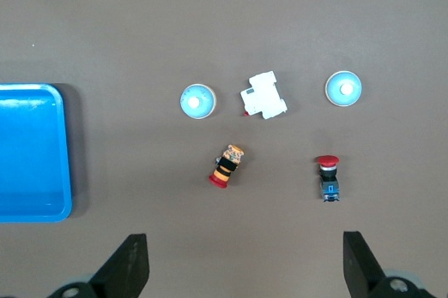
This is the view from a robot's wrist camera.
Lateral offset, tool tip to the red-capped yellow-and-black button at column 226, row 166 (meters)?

left 0.059

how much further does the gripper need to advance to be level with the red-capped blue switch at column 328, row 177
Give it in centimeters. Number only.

41.8

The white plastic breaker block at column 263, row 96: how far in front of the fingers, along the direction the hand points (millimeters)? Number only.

421

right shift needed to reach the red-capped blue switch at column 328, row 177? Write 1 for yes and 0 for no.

1

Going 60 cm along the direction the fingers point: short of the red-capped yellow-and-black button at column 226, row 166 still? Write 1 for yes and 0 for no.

0

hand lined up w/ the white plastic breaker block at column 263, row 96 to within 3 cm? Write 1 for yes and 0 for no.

0

